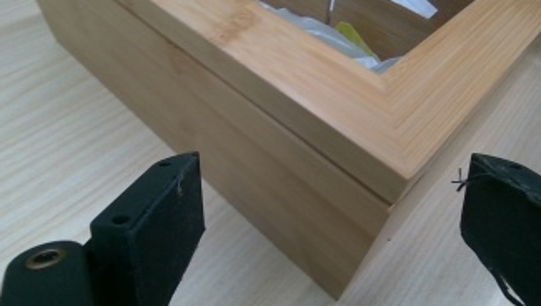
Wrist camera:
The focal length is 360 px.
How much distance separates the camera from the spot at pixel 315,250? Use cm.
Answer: 12.9 centimetres
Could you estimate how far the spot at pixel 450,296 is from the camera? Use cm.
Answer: 14.4 centimetres
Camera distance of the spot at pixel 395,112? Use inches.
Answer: 3.4 inches
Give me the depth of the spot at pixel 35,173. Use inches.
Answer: 7.0 inches
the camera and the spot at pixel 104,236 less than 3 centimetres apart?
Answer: No
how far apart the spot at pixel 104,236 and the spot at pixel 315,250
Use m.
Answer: 0.080 metres
